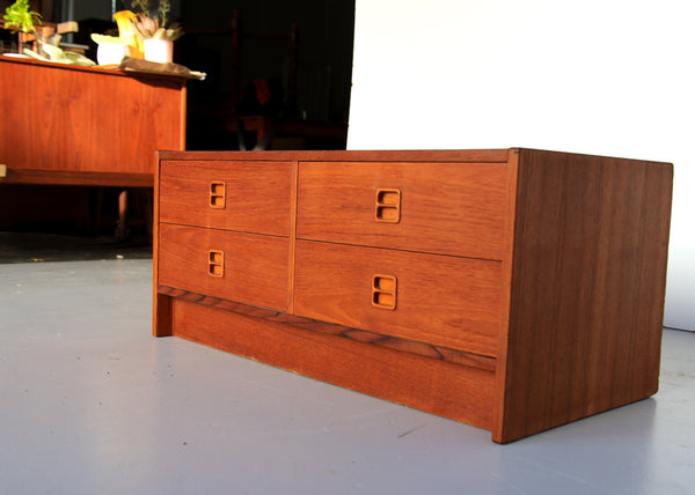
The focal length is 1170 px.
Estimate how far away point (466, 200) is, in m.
1.842
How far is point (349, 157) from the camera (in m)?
1.999
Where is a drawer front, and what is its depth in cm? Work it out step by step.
Position in the image: (405, 206)
Endpoints: (299, 201), (505, 211)
Size in the image = √((505 − 299)² + (211 − 201)²) = 206 px
True size ≈ 34.0 cm
Depth = focal length × true size ÷ size in the image = 1170 × 34.0 ÷ 206 = 193.1 cm
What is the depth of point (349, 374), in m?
2.072
